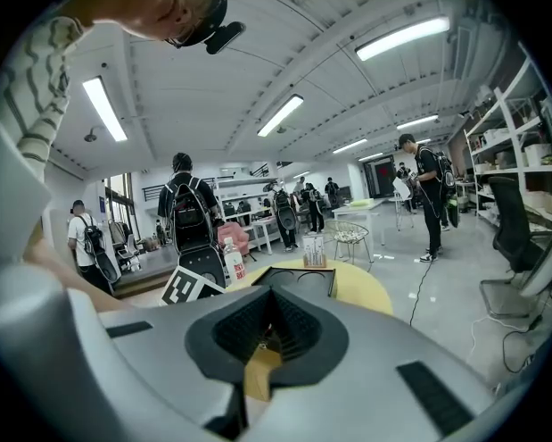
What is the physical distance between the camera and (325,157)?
15.317 ft

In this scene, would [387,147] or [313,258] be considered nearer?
[313,258]

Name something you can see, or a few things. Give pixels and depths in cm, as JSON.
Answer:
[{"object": "box", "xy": [298, 278], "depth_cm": 40.1}]

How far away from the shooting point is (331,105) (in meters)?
2.216

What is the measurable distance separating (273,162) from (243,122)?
6.608ft

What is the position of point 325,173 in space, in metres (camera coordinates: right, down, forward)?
(1.820, -1.756, 4.710)

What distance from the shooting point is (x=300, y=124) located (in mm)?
2876

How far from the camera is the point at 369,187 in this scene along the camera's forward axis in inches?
176.03

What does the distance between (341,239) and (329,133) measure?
3.489 metres

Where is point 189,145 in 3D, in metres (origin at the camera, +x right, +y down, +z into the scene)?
(-2.034, -1.791, 2.618)

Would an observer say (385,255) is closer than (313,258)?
No

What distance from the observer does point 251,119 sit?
2145 millimetres

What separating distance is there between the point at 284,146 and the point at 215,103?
276.3 centimetres

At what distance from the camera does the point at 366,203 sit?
177.5cm

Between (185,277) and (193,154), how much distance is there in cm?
383.7

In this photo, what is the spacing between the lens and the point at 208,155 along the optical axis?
10.393ft

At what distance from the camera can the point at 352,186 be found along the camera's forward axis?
4368mm

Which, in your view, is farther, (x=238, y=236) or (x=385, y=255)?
(x=238, y=236)
